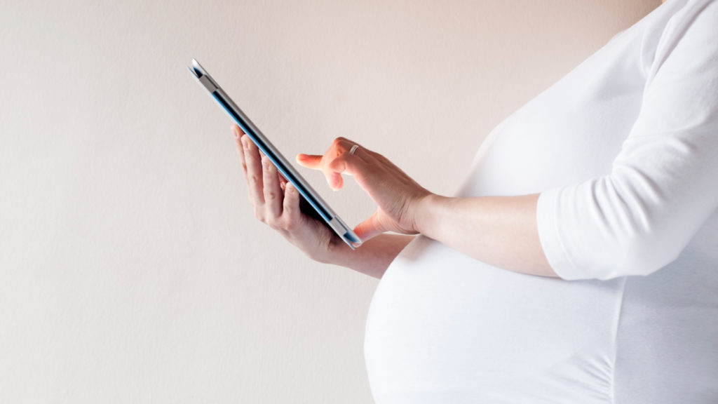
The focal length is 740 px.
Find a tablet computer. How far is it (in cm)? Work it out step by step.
Pixel: (276, 158)
Opposite edges: (191, 60), (357, 246)
Span in the image = √((357 − 191)² + (246 − 60)²) = 249 px
Real span ≈ 23.8 cm
Depth = focal length × real span ÷ span in the image = 740 × 23.8 ÷ 249 = 70.7 cm
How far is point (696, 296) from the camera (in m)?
0.655
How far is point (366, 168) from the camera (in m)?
0.763
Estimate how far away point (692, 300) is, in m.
0.656
